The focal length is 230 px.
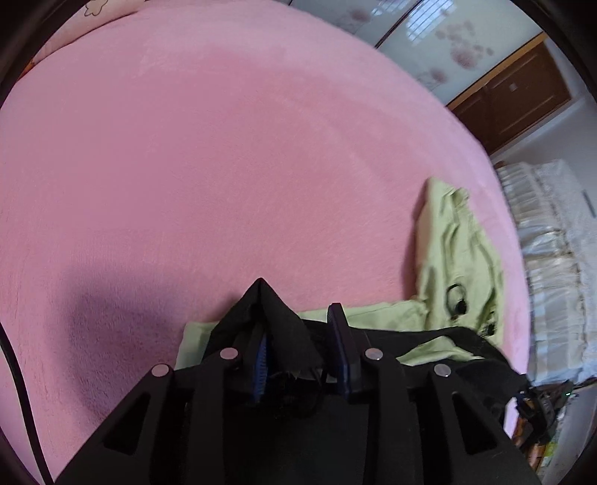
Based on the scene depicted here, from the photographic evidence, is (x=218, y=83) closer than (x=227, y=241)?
No

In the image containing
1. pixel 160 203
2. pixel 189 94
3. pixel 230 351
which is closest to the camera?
pixel 230 351

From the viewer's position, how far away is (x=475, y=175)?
52.9 centimetres

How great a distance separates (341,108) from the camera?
0.894 ft

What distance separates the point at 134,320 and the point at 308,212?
0.485 ft

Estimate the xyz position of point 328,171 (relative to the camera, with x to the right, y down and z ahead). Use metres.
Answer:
(0.028, -0.076, 0.209)

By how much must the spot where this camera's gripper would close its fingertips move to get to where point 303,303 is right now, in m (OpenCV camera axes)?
(0.004, 0.000, 0.021)

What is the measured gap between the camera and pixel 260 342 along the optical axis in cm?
8.7

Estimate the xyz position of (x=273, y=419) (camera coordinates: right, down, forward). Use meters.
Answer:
(-0.014, 0.093, 0.102)

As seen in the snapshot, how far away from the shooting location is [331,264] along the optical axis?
17.4 cm

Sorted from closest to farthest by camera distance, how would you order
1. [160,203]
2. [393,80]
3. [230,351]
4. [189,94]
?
[230,351], [160,203], [189,94], [393,80]

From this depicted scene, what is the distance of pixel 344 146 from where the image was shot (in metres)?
0.24

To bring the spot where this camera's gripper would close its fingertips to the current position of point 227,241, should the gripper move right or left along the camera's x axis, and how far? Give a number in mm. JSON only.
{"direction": "left", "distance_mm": 46}

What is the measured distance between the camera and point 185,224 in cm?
13.5

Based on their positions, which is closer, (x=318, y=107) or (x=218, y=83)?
(x=218, y=83)

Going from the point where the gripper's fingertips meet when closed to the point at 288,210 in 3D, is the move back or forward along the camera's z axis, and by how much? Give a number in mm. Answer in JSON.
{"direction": "forward", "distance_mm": 44}

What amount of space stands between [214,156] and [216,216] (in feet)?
0.18

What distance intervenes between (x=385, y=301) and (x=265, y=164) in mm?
153

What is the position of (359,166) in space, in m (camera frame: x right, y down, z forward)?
(0.066, -0.093, 0.234)

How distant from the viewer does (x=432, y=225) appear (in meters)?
0.22

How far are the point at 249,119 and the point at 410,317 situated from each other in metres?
0.23

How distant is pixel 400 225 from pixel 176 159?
0.22 meters

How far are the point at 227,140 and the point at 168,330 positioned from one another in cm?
15.1

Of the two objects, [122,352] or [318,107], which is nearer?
[122,352]

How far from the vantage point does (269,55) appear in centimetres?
25.8

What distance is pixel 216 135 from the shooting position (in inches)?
6.58

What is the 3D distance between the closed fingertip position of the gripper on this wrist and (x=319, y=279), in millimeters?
39
